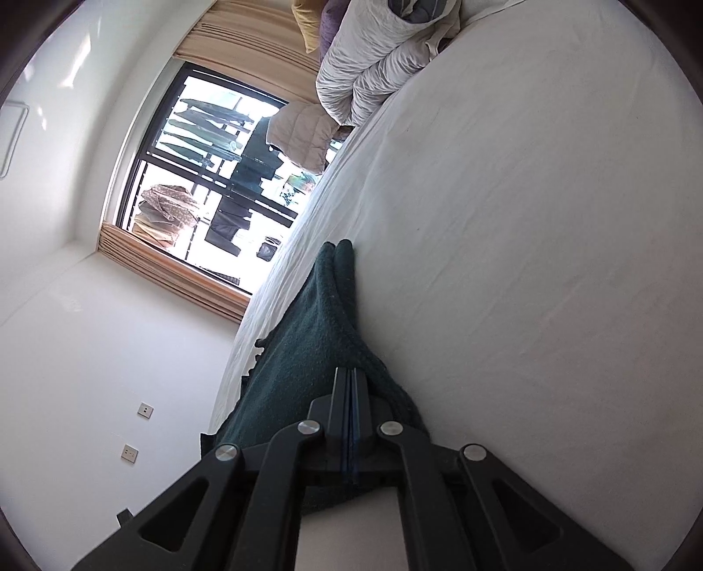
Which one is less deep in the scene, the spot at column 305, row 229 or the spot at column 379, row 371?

the spot at column 379, row 371

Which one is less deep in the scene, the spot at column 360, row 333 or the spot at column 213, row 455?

the spot at column 213, row 455

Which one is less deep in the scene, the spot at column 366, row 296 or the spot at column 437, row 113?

the spot at column 366, row 296

